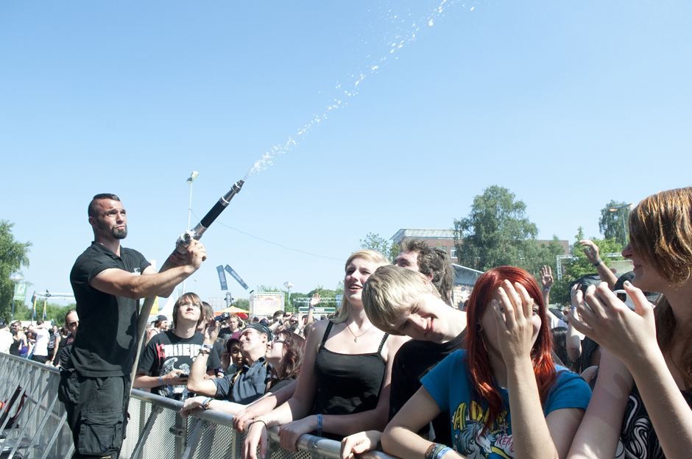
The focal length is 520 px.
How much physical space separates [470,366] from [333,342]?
119 cm

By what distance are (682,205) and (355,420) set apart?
6.14 feet

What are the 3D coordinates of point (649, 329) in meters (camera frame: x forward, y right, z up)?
(1.41, 0.82, -0.27)

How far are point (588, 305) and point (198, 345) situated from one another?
4.42 m

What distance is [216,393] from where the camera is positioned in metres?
4.52

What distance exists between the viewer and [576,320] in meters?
1.60

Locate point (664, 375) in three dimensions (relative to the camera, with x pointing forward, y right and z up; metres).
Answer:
(1.41, 0.86, -0.39)

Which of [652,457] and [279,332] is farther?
[279,332]

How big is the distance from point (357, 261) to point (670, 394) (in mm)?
2129

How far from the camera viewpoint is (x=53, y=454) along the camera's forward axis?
5.57 metres

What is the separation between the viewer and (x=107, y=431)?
3248 millimetres

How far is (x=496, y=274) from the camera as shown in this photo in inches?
79.7

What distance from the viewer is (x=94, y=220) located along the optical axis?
3.52 metres

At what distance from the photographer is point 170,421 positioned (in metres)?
3.73

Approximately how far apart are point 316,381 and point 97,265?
1.50 metres

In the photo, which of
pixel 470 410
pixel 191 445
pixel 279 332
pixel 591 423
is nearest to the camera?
pixel 591 423

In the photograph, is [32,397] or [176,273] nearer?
[176,273]

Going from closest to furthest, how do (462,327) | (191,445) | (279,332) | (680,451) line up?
1. (680,451)
2. (462,327)
3. (191,445)
4. (279,332)

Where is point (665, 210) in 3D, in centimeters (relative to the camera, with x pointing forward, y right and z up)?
(163, 100, 6)

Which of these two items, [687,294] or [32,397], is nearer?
[687,294]

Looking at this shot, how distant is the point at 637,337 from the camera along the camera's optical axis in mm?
1402

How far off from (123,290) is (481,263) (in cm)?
5708

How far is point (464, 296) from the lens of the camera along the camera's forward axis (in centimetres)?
1078
